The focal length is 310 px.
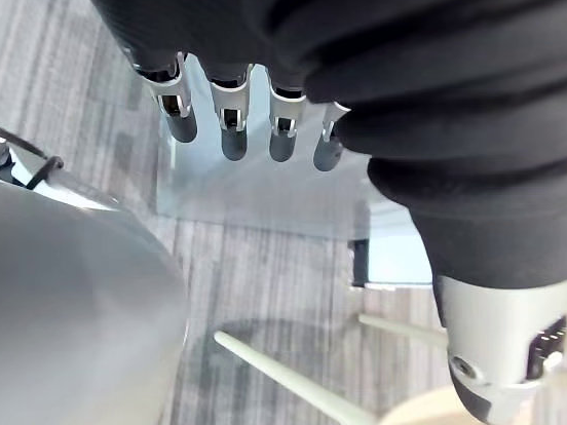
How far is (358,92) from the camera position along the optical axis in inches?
2.38

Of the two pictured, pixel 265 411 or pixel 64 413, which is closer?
pixel 64 413

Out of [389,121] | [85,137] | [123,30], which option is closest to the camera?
[389,121]

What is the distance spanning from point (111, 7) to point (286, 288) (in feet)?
2.26

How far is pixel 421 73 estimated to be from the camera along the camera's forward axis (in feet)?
0.17

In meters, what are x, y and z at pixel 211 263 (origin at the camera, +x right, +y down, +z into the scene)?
(-0.151, 0.106, 0.658)

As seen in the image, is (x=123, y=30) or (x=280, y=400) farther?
(x=280, y=400)

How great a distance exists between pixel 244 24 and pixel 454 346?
0.13 meters

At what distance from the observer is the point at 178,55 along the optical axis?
111mm

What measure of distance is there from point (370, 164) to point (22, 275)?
0.09 meters

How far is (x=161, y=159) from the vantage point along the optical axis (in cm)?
63.7

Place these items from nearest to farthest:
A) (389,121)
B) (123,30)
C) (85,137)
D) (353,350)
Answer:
1. (389,121)
2. (123,30)
3. (85,137)
4. (353,350)

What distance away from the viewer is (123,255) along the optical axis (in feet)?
0.48

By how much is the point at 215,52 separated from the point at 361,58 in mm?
48

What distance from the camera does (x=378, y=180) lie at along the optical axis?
8.3 centimetres

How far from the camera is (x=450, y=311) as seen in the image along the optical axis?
103 millimetres

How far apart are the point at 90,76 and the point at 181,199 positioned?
283 mm

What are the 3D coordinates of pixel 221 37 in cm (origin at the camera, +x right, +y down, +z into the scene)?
(-1.6, -4.4, 8.0)

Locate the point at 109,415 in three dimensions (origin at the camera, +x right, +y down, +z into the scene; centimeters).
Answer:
(-4.8, 5.6, 8.8)

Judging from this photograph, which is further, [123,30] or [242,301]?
[242,301]

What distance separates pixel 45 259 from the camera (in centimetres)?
8.1

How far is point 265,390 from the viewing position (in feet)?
2.21
